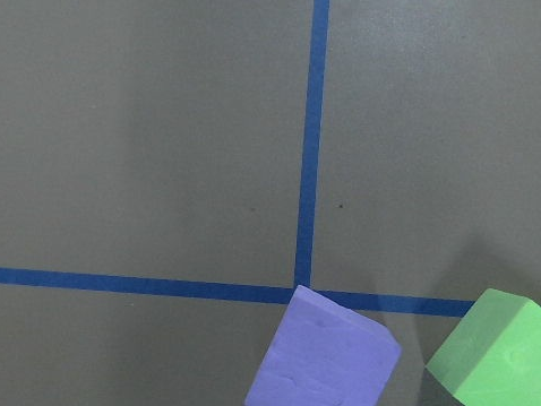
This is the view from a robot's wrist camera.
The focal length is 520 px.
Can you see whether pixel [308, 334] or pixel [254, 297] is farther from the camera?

pixel [254, 297]

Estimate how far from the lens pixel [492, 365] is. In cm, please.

25.0

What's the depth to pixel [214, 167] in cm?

32.9

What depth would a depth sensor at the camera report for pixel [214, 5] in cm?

33.5

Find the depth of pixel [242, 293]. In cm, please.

32.4

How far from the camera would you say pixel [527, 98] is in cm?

31.4

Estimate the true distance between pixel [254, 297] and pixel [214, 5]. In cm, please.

18.8

